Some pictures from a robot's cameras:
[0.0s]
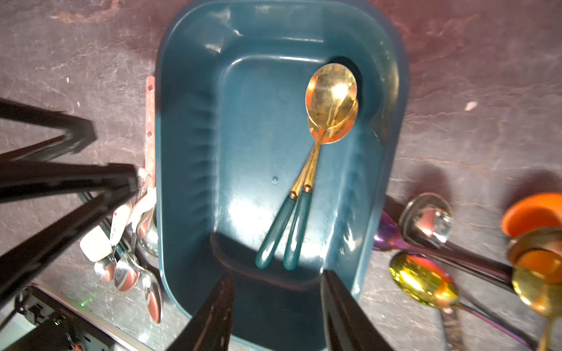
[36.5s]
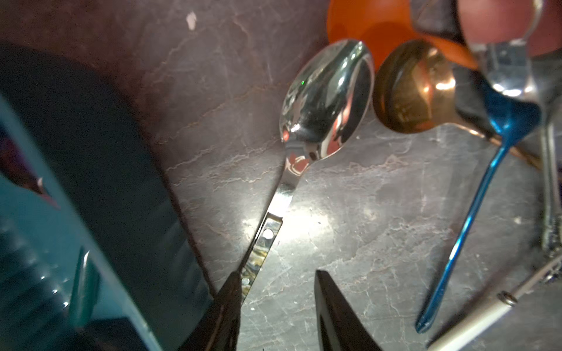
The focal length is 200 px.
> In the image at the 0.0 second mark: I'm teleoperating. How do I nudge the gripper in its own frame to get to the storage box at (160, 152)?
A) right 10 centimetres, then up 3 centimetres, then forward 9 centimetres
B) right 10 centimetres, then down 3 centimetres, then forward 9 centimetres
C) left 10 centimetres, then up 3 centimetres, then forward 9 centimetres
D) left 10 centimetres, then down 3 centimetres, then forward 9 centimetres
C) left 10 centimetres, then up 3 centimetres, then forward 9 centimetres
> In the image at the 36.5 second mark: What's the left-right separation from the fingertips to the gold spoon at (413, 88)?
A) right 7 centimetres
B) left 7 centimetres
A) right 7 centimetres
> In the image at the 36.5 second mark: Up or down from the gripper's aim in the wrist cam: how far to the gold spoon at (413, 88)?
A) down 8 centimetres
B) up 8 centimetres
B) up 8 centimetres
